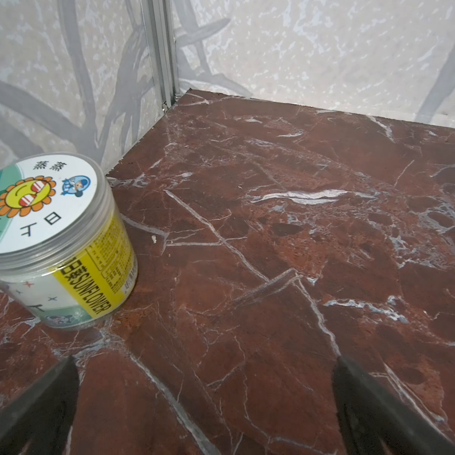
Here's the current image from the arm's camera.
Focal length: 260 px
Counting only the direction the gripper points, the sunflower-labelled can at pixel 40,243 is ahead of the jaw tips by 4.6 centimeters.
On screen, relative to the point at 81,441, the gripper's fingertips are higher.
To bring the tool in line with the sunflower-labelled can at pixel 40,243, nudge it left.
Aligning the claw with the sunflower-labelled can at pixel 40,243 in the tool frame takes 8.0 centimeters left and 2.5 centimeters up.
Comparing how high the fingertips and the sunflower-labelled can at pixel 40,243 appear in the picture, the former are lower.
